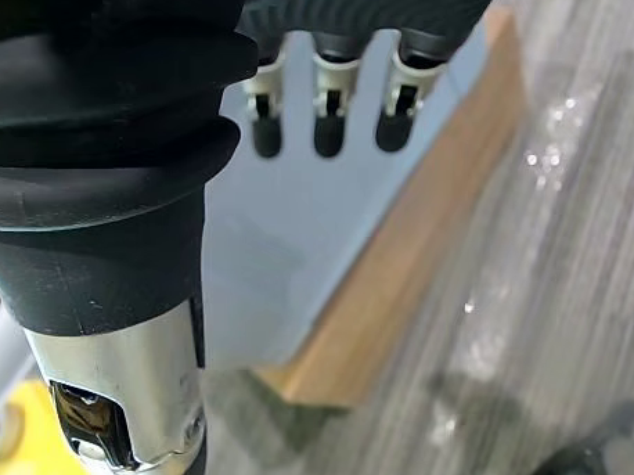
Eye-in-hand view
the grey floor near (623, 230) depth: 56 centimetres
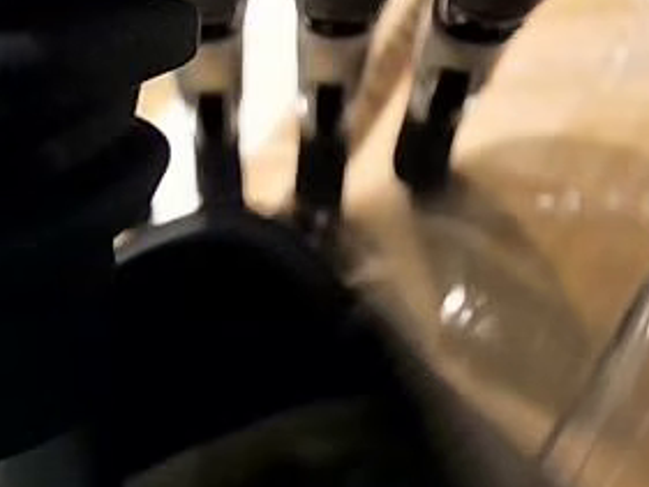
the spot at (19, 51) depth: 5 centimetres
